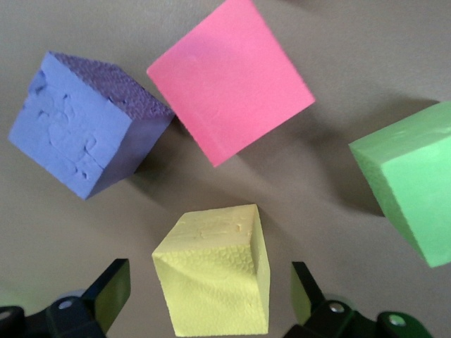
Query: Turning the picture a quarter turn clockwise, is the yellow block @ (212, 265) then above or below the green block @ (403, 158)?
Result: Above.
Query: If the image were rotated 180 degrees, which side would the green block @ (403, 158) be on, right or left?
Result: Left.
